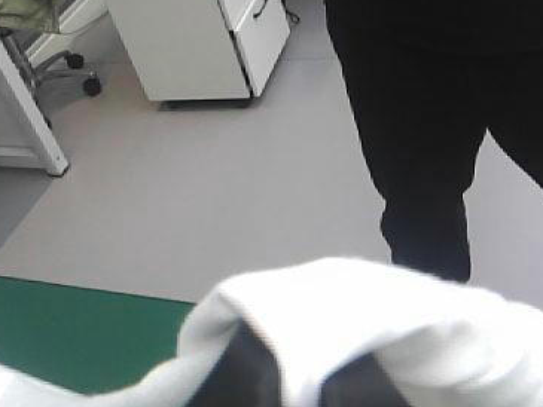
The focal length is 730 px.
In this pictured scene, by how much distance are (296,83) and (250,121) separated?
18.8 centimetres

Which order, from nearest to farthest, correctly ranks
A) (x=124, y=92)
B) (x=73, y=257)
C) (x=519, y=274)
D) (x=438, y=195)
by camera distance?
(x=438, y=195) → (x=519, y=274) → (x=73, y=257) → (x=124, y=92)

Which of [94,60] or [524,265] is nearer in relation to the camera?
[524,265]

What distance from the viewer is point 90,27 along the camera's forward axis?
273.1cm

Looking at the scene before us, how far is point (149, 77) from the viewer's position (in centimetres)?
209.8

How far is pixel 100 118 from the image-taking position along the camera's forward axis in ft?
7.380

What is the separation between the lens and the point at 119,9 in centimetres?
194.8

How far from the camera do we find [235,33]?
188.3cm

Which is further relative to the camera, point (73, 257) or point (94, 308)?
point (73, 257)

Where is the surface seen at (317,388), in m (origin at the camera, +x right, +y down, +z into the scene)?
(0.006, 0.023, 0.092)

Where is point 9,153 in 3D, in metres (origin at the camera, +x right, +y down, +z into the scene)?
(-0.754, -0.145, 2.141)

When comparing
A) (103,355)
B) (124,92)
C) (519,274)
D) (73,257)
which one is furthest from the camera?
(124,92)

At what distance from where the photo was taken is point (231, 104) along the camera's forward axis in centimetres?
211.2

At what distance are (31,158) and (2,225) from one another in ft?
0.753

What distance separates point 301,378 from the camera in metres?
0.093

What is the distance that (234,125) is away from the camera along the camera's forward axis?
2032mm

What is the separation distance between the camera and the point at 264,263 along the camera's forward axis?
1620 mm

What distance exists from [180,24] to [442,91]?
124.8 cm

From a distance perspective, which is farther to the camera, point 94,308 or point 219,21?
point 219,21

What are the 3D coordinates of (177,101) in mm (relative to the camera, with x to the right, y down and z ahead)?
(-281, -306, 2193)

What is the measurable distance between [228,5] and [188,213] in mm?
537

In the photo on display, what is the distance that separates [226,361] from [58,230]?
188.6 centimetres
